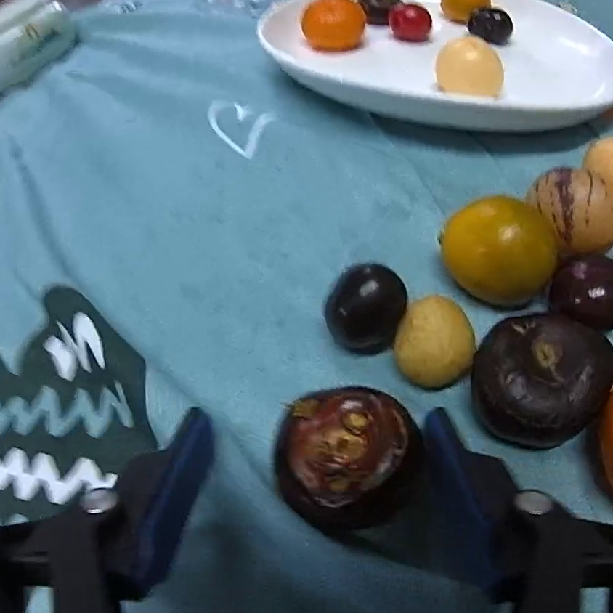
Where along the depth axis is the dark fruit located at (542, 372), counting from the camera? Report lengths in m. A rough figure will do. It's about 0.12m away.
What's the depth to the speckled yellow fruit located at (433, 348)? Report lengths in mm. The speckled yellow fruit located at (433, 348) sits about 127mm away.
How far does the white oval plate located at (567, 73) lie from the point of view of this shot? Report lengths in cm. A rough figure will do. About 25cm.
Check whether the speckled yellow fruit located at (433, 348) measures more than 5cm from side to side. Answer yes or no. no
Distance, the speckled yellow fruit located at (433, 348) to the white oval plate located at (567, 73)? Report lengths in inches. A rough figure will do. 10in or so.
